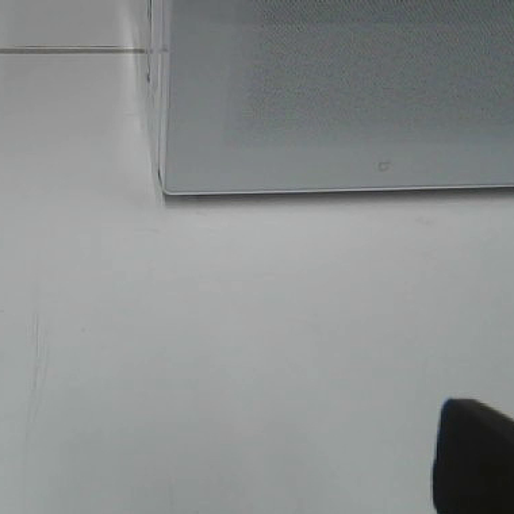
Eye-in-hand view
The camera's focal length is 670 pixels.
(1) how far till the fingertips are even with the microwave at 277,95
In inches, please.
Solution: 14.9 in
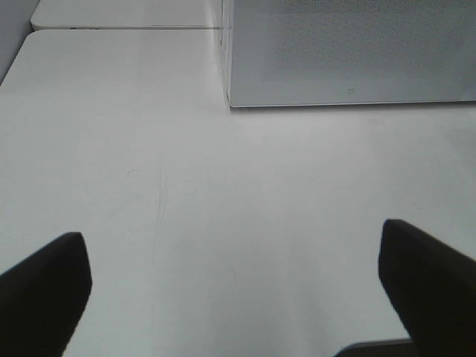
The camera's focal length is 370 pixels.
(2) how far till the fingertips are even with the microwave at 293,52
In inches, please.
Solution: 14.9 in
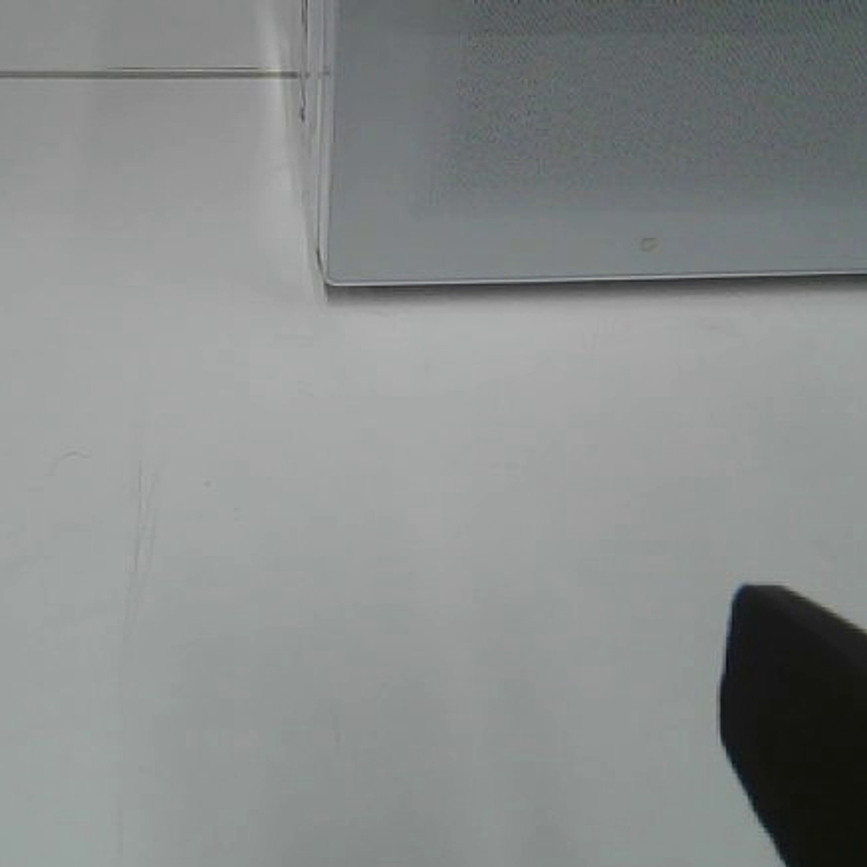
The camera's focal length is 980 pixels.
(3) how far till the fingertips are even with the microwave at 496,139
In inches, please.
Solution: 14.9 in
